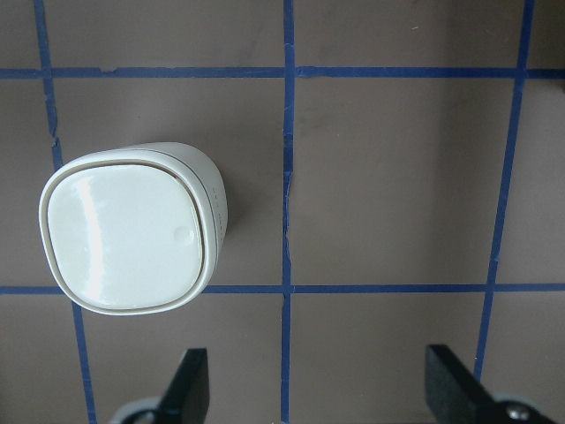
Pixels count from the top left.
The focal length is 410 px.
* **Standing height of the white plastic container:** 13.8 centimetres
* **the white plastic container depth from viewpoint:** 31.1 centimetres
